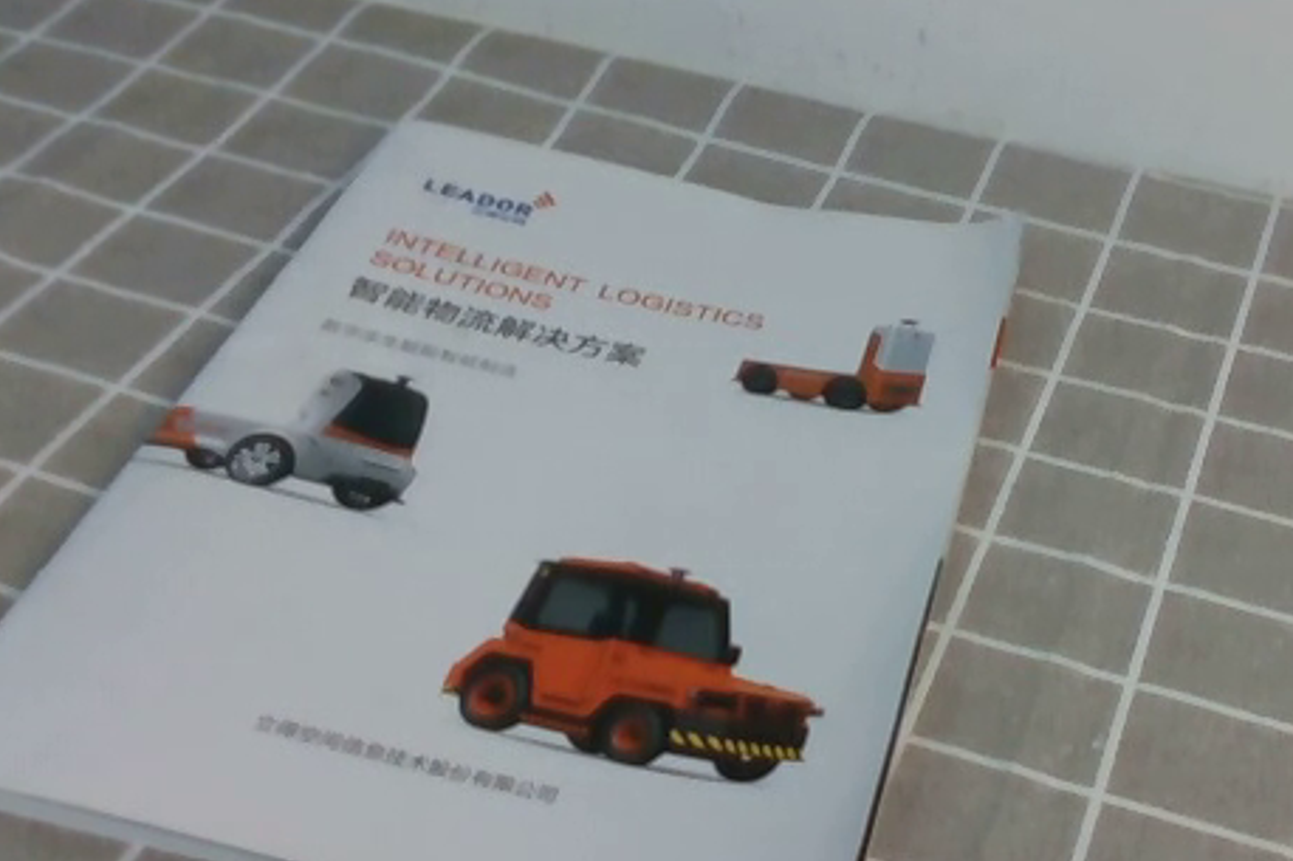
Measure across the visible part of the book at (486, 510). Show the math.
Actual size ≈ 22.0 cm
Opposite edges: (149, 438), (930, 606)
Apparent size = √((930 − 149)² + (606 − 438)²) = 799 px
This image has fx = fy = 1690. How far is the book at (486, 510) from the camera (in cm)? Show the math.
Depth = focal length × actual size ÷ apparent size = 1690 × 22.0 ÷ 799 = 46.5 cm
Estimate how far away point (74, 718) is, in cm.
40.0
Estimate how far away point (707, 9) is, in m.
0.62
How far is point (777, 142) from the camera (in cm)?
60.4
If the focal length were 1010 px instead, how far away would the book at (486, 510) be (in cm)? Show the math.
Depth = focal length × actual size ÷ apparent size = 1010 × 22.0 ÷ 799 = 27.8 cm
